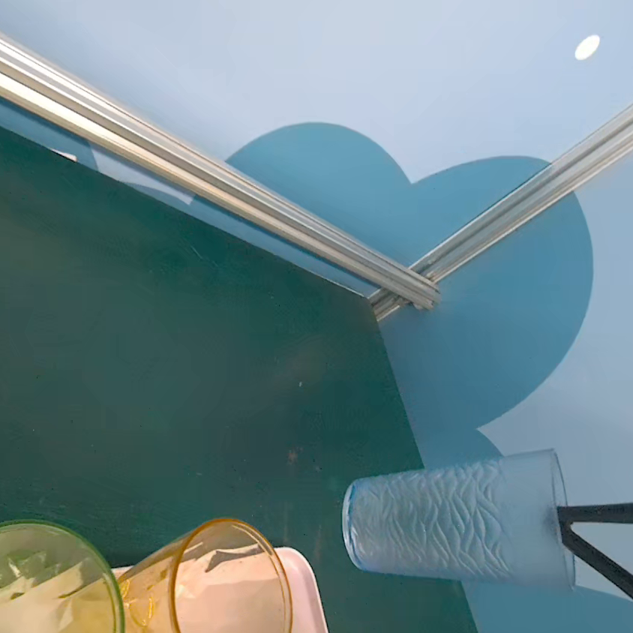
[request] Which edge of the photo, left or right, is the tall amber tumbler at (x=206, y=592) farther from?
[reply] right
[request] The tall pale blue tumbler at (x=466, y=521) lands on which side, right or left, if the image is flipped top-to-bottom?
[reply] right
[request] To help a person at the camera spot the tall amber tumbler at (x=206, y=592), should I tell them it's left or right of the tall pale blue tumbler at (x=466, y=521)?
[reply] left
